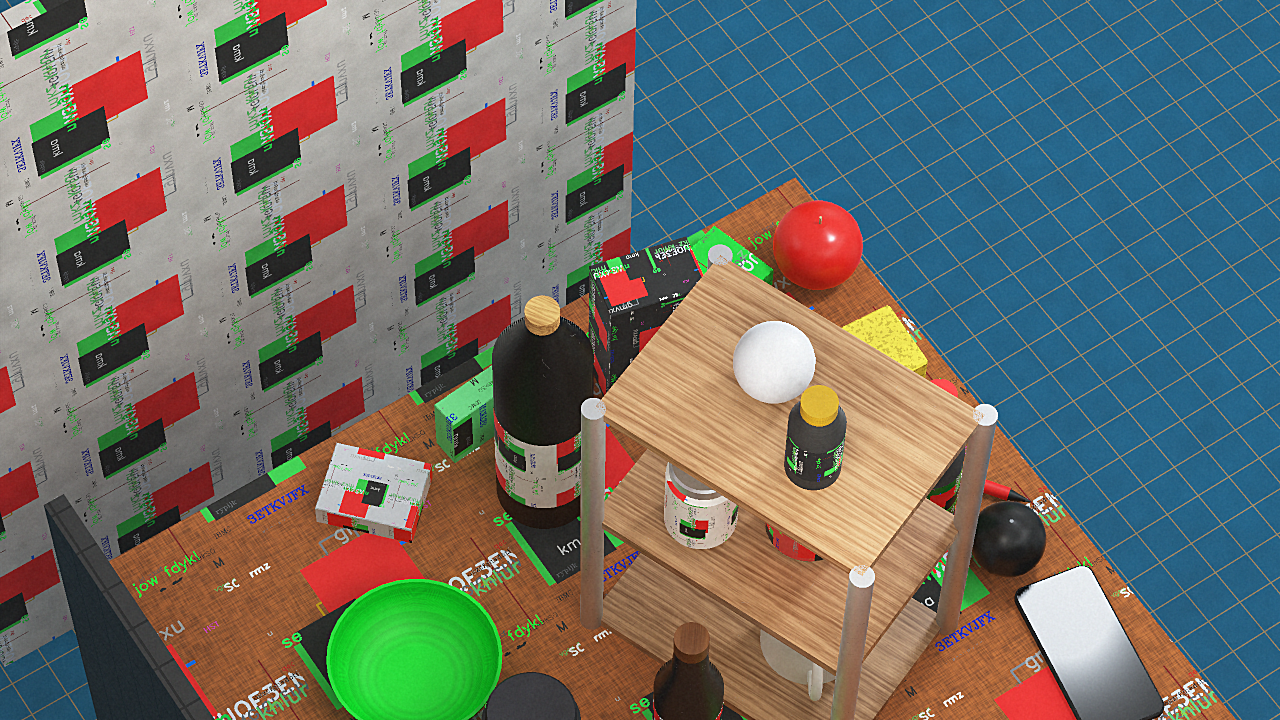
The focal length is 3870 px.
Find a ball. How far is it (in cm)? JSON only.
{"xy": [1009, 539], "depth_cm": 344.4}
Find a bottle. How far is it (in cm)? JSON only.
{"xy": [540, 414], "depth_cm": 333.5}
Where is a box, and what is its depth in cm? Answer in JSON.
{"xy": [466, 417], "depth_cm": 349.4}
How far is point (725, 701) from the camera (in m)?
3.42
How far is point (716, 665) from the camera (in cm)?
343.8
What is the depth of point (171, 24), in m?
3.44
